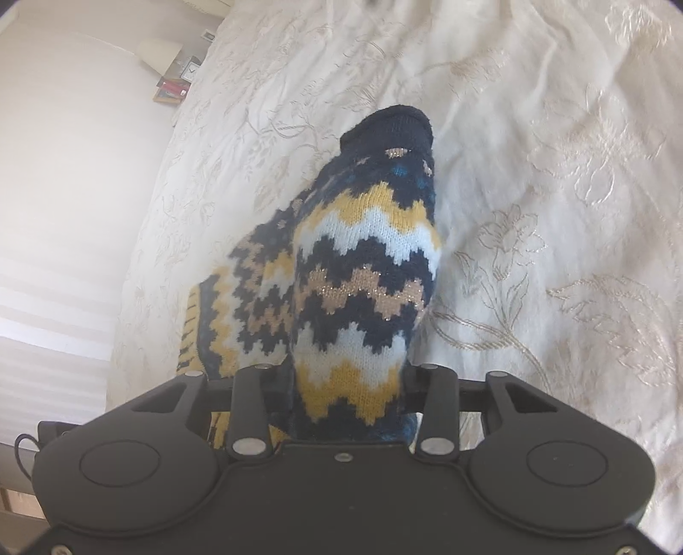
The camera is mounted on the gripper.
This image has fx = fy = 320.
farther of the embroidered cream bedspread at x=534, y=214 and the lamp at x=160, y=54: The lamp
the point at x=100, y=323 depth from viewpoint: 1075 mm
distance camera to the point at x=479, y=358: 133 mm
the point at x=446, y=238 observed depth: 163 mm
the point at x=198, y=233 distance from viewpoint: 418 mm
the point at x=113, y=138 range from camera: 1165 mm
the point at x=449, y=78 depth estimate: 183 mm
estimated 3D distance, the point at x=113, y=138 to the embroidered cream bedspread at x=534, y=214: 1764 mm
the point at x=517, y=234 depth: 136 mm
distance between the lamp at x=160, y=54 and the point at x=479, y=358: 1921 mm
